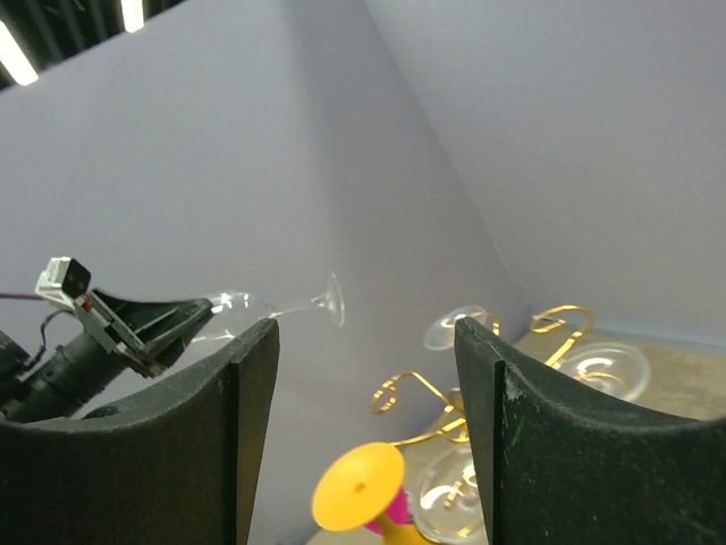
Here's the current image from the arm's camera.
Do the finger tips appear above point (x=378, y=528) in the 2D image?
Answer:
Yes.
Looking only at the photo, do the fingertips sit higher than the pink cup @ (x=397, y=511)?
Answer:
Yes.
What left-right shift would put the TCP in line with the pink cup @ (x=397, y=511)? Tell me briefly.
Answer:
Measured left/right from the fingertips, the pink cup @ (x=397, y=511) sits 20 mm to the right.
